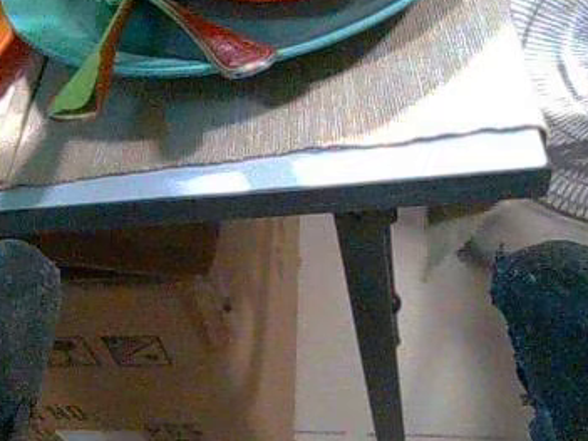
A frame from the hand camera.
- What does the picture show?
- It shows the edge of a table with a teal plate and two utensil handles on a woven placemat, with a cardboard box on the floor below and dark gripper fingers at the sides.
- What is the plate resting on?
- It rests on a woven beige placemat on a table.
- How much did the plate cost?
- Can't tell from the photo.
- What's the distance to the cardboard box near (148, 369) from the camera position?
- Roughly 57 centimetres from the viewpoint.
